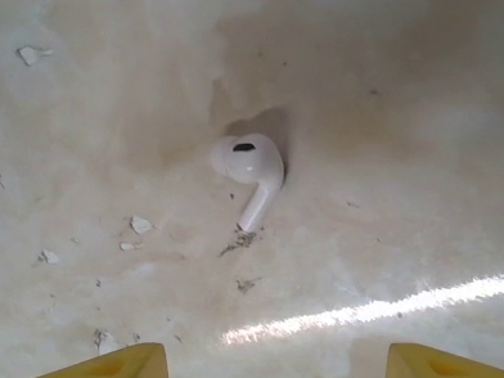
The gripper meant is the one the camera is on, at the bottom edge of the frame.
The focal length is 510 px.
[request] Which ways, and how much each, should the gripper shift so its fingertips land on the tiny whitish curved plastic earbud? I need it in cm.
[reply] To get to the tiny whitish curved plastic earbud: 0.8cm left, 1.0cm up and 7.4cm forward.
